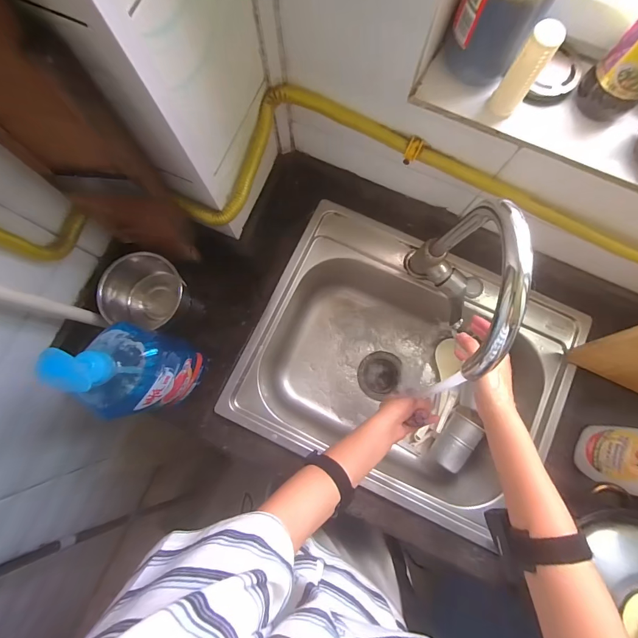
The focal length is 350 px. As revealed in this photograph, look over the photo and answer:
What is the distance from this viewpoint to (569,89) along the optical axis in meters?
0.407

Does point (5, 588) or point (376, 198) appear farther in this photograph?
point (5, 588)

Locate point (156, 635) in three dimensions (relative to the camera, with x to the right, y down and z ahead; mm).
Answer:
(-95, 184, 202)

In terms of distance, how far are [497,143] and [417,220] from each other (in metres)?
0.179

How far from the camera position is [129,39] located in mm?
250

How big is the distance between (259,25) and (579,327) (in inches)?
27.07

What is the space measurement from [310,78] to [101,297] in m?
0.459

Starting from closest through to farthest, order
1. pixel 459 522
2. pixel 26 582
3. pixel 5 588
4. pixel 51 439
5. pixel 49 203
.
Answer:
pixel 49 203
pixel 459 522
pixel 51 439
pixel 5 588
pixel 26 582

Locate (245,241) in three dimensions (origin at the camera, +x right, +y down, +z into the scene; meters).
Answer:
(-0.130, -0.137, 0.613)

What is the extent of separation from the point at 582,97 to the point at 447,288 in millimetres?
288

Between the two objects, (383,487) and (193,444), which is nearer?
(383,487)

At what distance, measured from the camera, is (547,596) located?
1.076ft

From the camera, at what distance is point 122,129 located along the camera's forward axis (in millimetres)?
354

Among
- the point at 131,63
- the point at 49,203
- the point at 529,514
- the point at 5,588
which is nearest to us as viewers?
the point at 131,63

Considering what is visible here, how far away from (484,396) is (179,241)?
0.512 m

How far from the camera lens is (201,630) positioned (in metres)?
0.220

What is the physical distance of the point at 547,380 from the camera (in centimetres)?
61.9

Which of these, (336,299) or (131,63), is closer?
(131,63)

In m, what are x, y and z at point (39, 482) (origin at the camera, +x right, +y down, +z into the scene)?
(-0.573, 0.335, 0.708)

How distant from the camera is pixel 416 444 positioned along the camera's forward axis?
761mm

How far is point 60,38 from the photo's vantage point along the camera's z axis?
0.877 feet

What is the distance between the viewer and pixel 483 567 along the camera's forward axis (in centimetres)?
56.3

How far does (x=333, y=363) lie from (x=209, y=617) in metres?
0.592
